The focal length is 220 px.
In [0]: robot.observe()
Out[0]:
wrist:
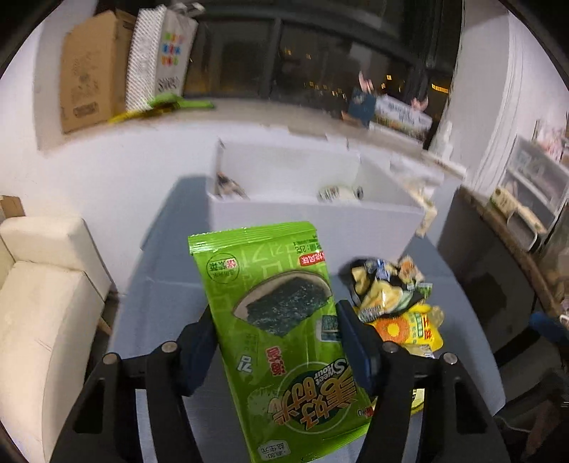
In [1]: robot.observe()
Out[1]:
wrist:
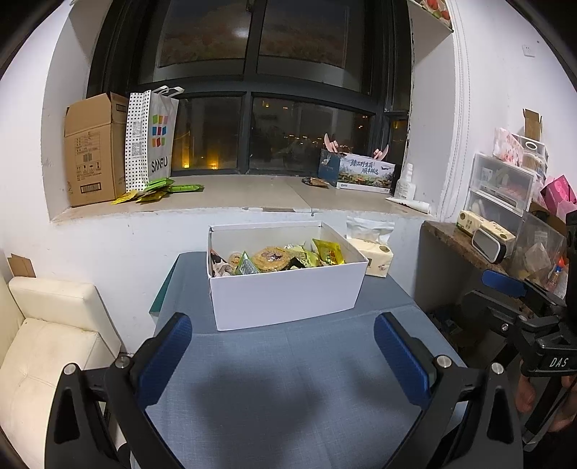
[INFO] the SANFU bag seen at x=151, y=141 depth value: 662 mm
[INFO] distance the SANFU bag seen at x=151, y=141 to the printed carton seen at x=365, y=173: 894 mm
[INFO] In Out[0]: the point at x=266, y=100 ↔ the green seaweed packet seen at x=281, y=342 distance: 969 mm
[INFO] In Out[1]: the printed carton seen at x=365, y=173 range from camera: 895 mm
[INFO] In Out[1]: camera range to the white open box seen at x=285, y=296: 361 mm
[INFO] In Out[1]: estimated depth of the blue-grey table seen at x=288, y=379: 291 mm
